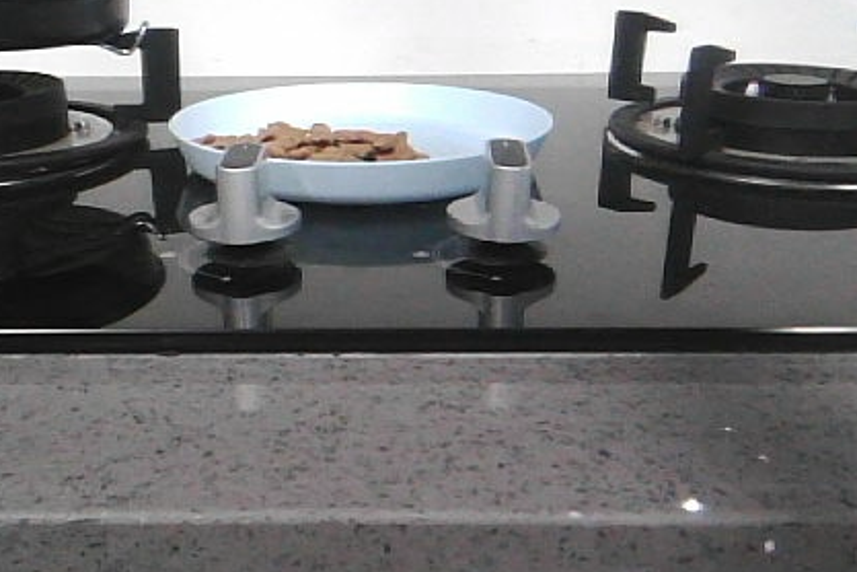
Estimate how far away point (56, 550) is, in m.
0.239
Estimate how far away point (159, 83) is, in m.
0.544
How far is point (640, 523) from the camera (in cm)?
23.4
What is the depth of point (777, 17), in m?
0.767
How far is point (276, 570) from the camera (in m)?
0.240
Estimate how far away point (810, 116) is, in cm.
46.8
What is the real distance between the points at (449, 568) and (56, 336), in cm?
14.9
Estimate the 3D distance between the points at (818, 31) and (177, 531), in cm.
72.2
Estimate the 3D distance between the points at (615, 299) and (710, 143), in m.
0.388
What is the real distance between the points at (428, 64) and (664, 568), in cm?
60.8
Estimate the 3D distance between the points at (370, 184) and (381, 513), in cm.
20.8
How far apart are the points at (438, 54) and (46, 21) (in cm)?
38.5
